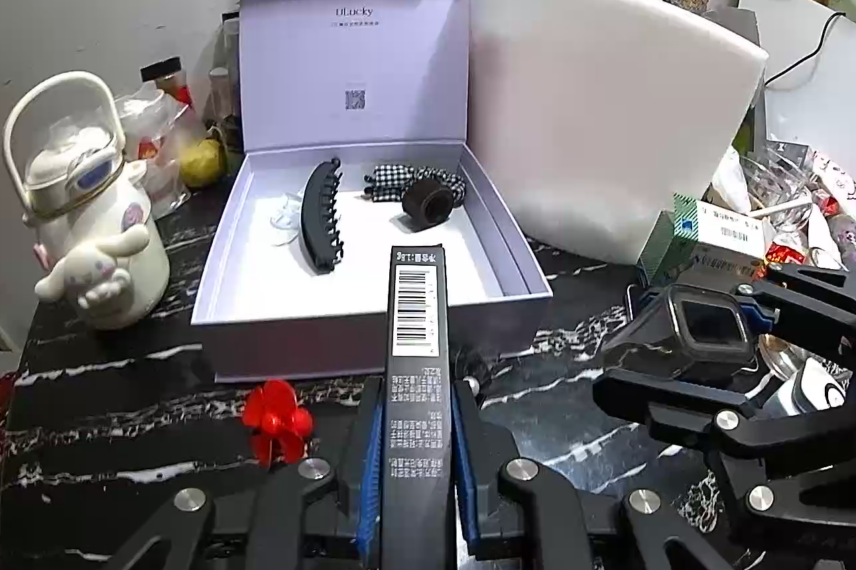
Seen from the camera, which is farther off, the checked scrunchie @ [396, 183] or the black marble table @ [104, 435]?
checked scrunchie

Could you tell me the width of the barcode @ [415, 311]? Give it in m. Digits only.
0.013

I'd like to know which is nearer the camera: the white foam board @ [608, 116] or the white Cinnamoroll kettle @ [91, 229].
white Cinnamoroll kettle

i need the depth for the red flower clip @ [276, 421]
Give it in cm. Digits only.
20.5

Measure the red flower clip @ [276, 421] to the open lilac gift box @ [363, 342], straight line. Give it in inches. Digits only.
2.8

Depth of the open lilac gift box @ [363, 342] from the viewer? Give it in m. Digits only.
0.244

